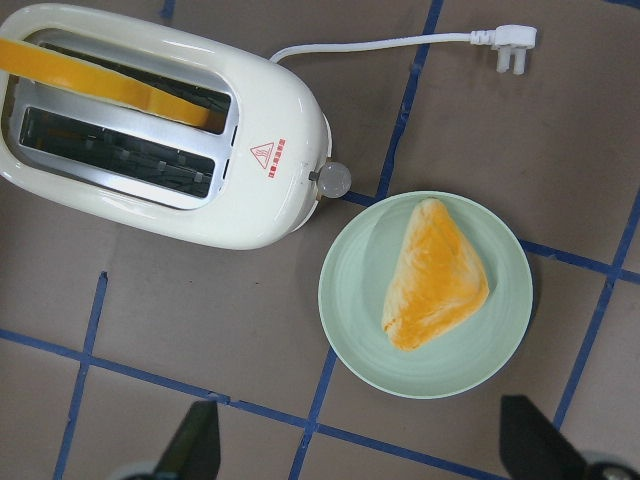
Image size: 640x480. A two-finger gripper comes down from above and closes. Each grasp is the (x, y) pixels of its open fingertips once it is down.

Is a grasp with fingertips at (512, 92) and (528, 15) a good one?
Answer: Yes

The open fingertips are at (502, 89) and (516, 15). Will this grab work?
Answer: Yes

